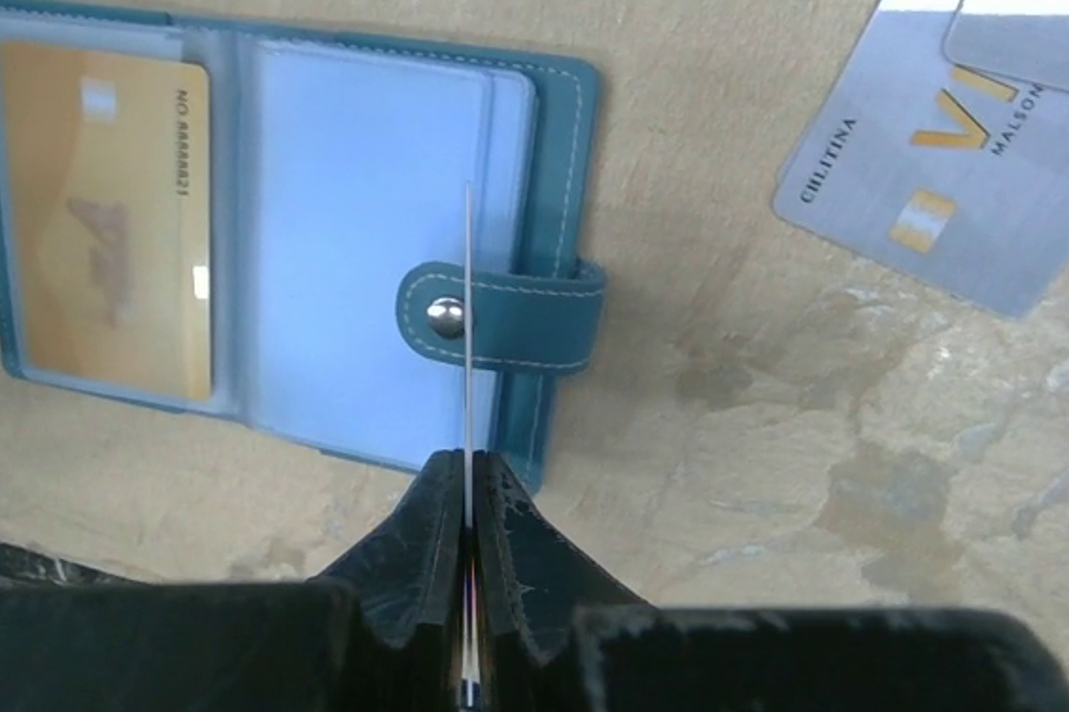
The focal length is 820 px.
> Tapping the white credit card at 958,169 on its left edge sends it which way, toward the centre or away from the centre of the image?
Away from the centre.
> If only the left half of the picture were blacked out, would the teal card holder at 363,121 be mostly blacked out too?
Yes.
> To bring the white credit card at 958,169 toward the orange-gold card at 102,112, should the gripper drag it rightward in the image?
No.
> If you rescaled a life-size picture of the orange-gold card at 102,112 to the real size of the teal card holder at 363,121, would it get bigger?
Yes.
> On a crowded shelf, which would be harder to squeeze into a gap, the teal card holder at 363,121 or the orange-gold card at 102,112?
The teal card holder.
